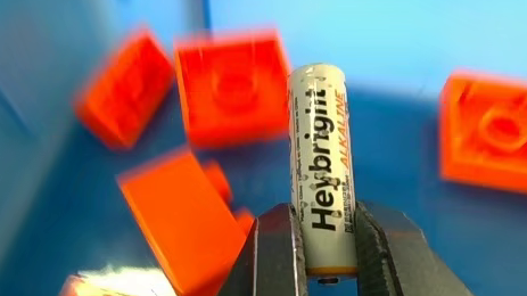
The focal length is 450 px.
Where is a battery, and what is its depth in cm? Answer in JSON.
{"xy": [321, 161], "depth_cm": 10.1}
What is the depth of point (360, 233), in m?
0.090
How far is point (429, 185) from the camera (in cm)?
12.9
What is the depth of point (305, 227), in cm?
9.5
